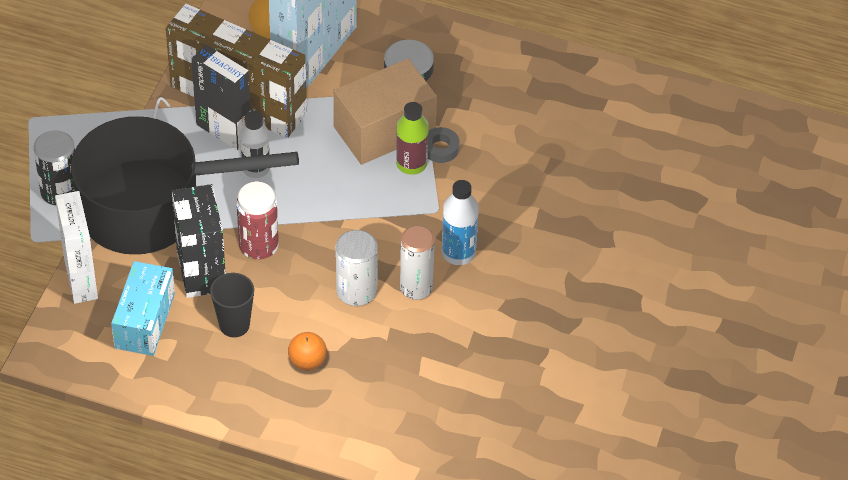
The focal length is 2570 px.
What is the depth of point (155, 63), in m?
5.381
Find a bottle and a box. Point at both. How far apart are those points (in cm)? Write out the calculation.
Bottle: at (412, 140), depth ≈ 421.8 cm
Box: at (143, 308), depth ≈ 402.4 cm
Gap across the image ≈ 50.0 cm
Depth gap = 421.8 − 402.4 = 19.4 cm
Total distance = √(gap across the image² + depth gap²) = √(50.0² + 19.4²) = 53.6 cm
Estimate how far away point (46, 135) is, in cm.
416.5
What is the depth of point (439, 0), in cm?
550.8
